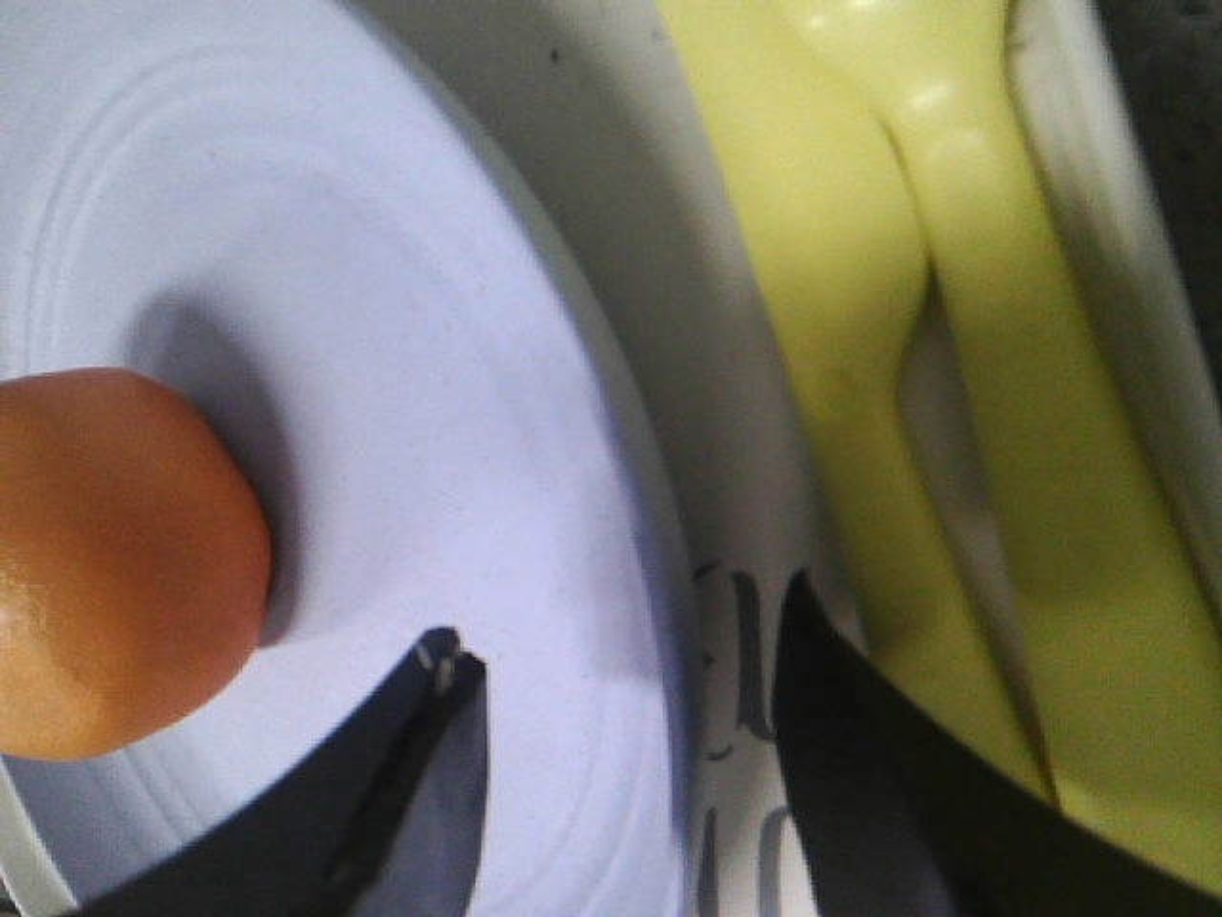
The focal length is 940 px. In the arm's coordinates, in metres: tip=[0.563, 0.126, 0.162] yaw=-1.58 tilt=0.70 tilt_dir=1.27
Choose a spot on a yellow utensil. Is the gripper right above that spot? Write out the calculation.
Yellow utensil: pixel (1121, 639)
Spot straight below the gripper: (710, 647)
Gap right in the picture ≈ 0.050 m
Gap up in the picture ≈ 0.012 m
Picture right, in the arm's axes = (cos(yaw), sin(yaw)) = (cos(-1.58), sin(-1.58)) = (-0.009, -1.000)
Picture up, in the arm's axes = (-sin(yaw), cos(yaw)) = (1.000, -0.009)
Move = gap right * picture right + gap up * picture up = 0.050 * (-0.009, -1.000) + 0.012 * (1.000, -0.009) = (0.012, -0.050) m
Goal = tip + move = (0.563, 0.126) + (0.012, -0.050) = (0.575, 0.076) m
Distance to move = sqrt(0.012^2 + (-0.050)^2) = 0.051 m
Lined up (within 0.02 m)? 0.051 >= 0.02, so no
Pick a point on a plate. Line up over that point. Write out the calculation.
Plate: pixel (256, 214)
Spot straight below the gripper: (710, 647)
Gap right in the picture ≈ -0.088 m
Gap up in the picture ≈ 0.063 m
Picture right, in the arm's axes = (cos(yaw), sin(yaw)) = (cos(-1.58), sin(-1.58)) = (-0.009, -1.000)
Picture up, in the arm's axes = (-sin(yaw), cos(yaw)) = (1.000, -0.009)
Move = gap right * picture right + gap up * picture up = -0.088 * (-0.009, -1.000) + 0.063 * (1.000, -0.009) = (0.064, 0.087) m
Goal = tip + move = (0.563, 0.126) + (0.064, 0.087) = (0.627, 0.213) m
Distance to move = sqrt(0.064^2 + 0.087^2) = 0.108 m
Already lined up (within 0.02 m)? 0.108 >= 0.02, so no
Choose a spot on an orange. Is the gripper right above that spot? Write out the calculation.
Orange: pixel (134, 530)
Spot straight below the gripper: (710, 647)
Gap right in the picture ≈ -0.085 m
Gap up in the picture ≈ 0.012 m
Picture right, in the arm's axes = (cos(yaw), sin(yaw)) = (cos(-1.58), sin(-1.58)) = (-0.009, -1.000)
Picture up, in the arm's axes = (-sin(yaw), cos(yaw)) = (1.000, -0.009)
Move = gap right * picture right + gap up * picture up = -0.085 * (-0.009, -1.000) + 0.012 * (1.000, -0.009) = (0.013, 0.085) m
Goal = tip + move = (0.563, 0.126) + (0.013, 0.085) = (0.576, 0.211) m
Distance to move = sqrt(0.013^2 + 0.085^2) = 0.086 m
Lined up (within 0.02 m)? 0.086 >= 0.02, so no
